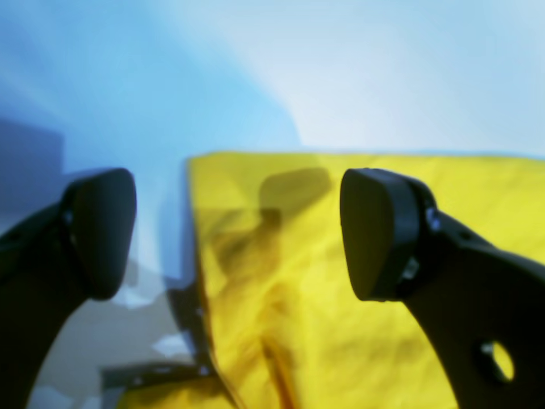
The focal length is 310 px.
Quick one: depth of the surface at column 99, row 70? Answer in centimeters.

The camera is 10.1cm from the surface at column 99, row 70.

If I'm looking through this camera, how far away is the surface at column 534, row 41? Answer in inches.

Roughly 5.7in.

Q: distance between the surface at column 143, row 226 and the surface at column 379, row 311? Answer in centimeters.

approx 11.1cm

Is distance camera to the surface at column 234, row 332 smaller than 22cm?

yes

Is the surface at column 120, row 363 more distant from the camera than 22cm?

no

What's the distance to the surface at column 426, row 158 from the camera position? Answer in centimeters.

Looks like 14.2cm.

